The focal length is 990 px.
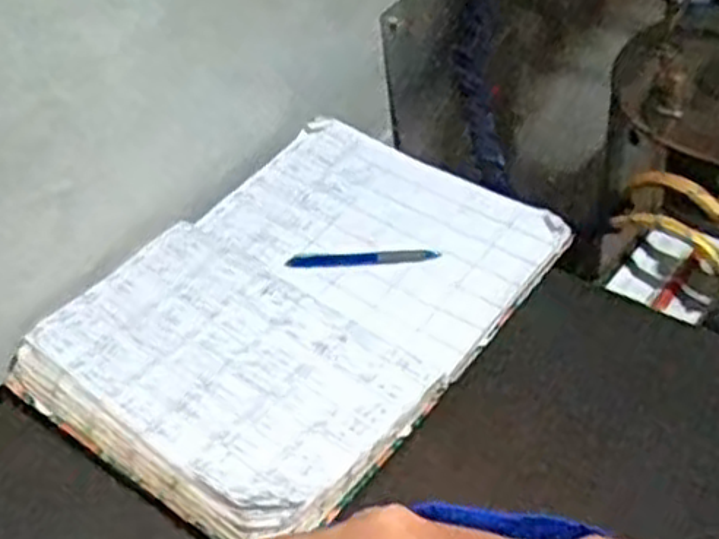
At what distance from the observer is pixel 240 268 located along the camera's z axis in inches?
35.41

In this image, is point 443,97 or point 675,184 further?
point 443,97

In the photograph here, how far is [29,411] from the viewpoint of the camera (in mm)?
848

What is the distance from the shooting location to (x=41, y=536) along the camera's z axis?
2.821 ft

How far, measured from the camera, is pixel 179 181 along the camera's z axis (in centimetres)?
94.0

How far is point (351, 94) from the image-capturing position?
3.720ft

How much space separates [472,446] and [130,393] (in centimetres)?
28.0

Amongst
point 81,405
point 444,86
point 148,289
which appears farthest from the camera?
point 444,86

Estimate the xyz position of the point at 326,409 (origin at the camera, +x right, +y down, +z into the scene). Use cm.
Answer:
(-2.6, 11.3, 79.3)

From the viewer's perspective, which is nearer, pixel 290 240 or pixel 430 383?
pixel 430 383

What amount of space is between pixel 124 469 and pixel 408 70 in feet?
2.027

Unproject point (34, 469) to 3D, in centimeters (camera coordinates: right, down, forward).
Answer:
(-28.5, 17.5, 86.3)

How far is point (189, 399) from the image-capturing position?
799 mm

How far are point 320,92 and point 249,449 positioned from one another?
443 mm

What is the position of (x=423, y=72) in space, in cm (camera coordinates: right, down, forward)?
(7.7, -23.7, 119.1)

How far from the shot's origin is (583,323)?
835 millimetres

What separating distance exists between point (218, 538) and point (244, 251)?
295mm

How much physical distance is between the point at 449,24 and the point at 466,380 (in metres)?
0.546

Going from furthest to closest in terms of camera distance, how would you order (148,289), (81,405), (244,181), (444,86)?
(444,86) → (244,181) → (148,289) → (81,405)

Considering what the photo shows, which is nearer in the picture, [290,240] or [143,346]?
[143,346]

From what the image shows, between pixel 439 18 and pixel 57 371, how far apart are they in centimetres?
63.2

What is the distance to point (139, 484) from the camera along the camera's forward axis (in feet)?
2.499

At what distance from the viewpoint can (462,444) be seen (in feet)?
2.576
